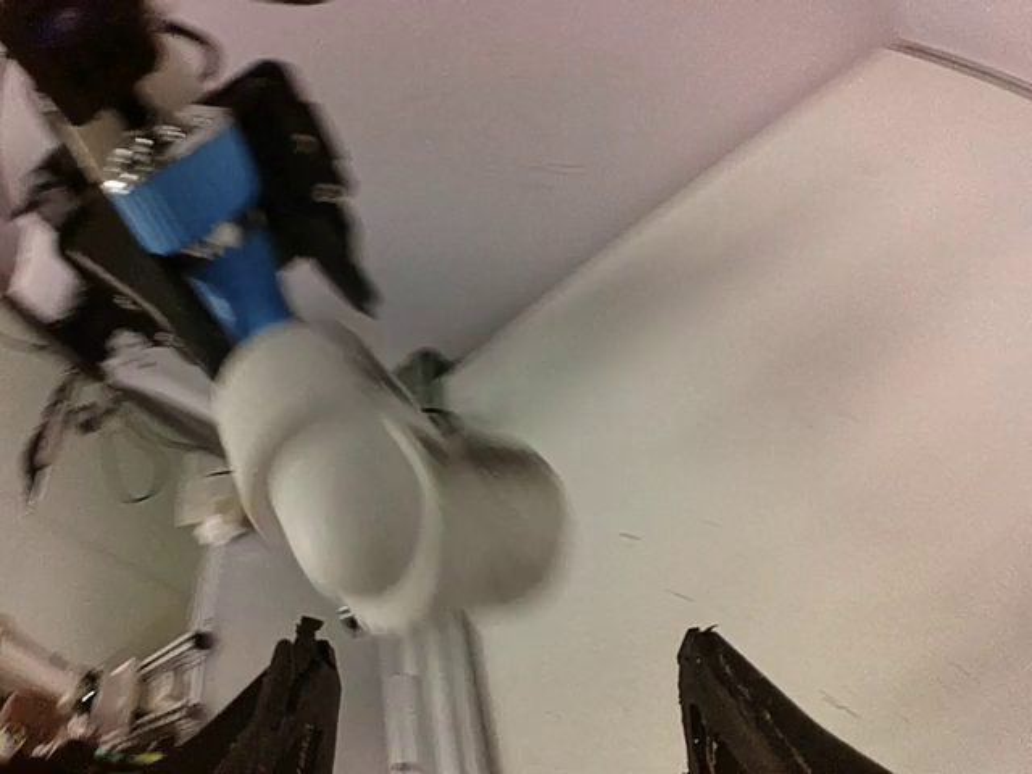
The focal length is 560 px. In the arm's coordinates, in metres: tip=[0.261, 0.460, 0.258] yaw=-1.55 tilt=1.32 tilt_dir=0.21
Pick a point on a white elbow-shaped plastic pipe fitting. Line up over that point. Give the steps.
White elbow-shaped plastic pipe fitting: pixel (387, 500)
Where the gripper would land: (516, 665)
Error right in the picture ≈ 0.005 m, after correcting for the viewing angle (in raw pixels, the point is left of the landing spot)
Error up in the picture ≈ 0.014 m
Picture right, in the arm's axes = (cos(yaw), sin(yaw)) = (cos(-1.55), sin(-1.55)) = (0.021, -1.000)
Picture up, in the arm's axes = (-sin(yaw), cos(yaw)) = (1.000, 0.021)
Move = error right × picture right + error up × picture up = 0.005 × (0.021, -1.000) + 0.014 × (1.000, 0.021) = (0.014, -0.005) m
Target = tip + move = (0.261, 0.460) + (0.014, -0.005) = (0.275, 0.455) m
Distance to move = √(0.014² + (-0.005)²) = 0.015 m
Lined up already (within 0.02 m)? 0.015 < 0.02, so yes
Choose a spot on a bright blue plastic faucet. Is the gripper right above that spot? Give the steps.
Bright blue plastic faucet: pixel (202, 210)
Where the gripper would land: (516, 665)
Error right in the picture ≈ -0.032 m
Error up in the picture ≈ 0.086 m
Picture right, in the arm's axes = (cos(yaw), sin(yaw)) = (cos(-1.55), sin(-1.55)) = (0.021, -1.000)
Picture up, in the arm's axes = (-sin(yaw), cos(yaw)) = (1.000, 0.021)
Move = error right × picture right + error up × picture up = -0.032 × (0.021, -1.000) + 0.086 × (1.000, 0.021) = (0.085, 0.034) m
Target = tip + move = (0.261, 0.460) + (0.085, 0.034) = (0.346, 0.494) m
Distance to move = √(0.085² + 0.034²) = 0.092 m
Lined up (within 0.02 m)? 0.092 ≥ 0.02, so no
